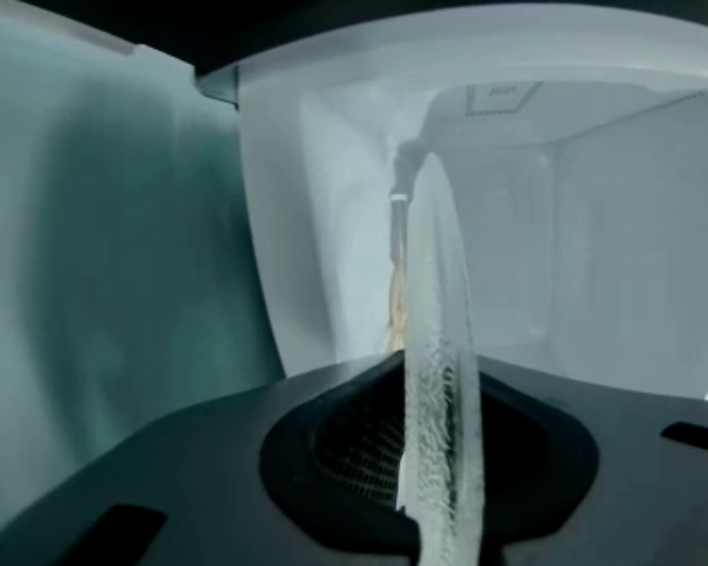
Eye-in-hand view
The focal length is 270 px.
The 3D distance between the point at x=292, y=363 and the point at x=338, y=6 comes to 13.2 cm.
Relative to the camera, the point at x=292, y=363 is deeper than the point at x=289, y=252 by 2.1 cm.
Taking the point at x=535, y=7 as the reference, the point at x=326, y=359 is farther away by 8.0 cm.
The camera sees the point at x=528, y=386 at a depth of 7.0 cm.
